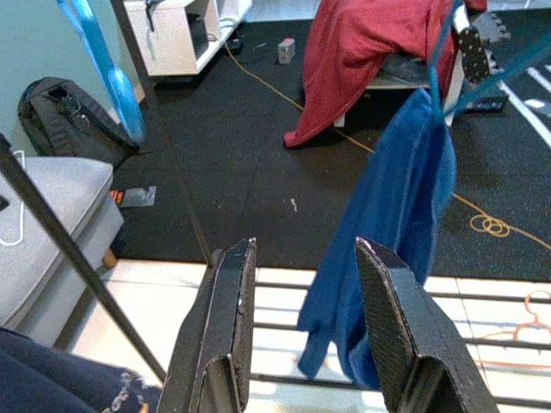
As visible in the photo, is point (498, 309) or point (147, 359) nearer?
point (147, 359)

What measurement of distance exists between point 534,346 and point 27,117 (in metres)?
1.541

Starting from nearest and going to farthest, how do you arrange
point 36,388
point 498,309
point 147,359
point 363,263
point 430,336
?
point 430,336 → point 363,263 → point 36,388 → point 147,359 → point 498,309

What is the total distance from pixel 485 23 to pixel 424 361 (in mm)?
1406

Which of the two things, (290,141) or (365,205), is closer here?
(365,205)

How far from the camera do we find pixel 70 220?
0.749 meters

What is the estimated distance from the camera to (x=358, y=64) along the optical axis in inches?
46.99

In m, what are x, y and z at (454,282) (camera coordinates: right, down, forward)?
(0.481, 0.218, 0.942)

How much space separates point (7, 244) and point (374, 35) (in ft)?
3.808

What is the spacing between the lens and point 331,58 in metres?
1.251

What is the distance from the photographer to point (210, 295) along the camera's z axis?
3.22 inches

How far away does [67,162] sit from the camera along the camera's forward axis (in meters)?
0.881

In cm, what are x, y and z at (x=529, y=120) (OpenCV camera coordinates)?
(105.7, -34.1, 145.3)

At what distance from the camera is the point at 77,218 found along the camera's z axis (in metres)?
0.767

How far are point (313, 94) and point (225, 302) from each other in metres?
1.334

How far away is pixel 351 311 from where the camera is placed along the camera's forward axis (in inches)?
16.78

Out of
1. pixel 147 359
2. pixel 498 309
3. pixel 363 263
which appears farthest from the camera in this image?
pixel 498 309

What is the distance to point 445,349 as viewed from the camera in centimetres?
6.8

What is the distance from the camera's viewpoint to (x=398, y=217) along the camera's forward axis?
0.288 metres

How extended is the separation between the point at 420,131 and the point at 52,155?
4.325ft

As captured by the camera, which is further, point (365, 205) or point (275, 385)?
point (275, 385)

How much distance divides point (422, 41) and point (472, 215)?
58.5 cm

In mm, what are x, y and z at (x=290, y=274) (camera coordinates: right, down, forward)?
(41, 209, 1001)
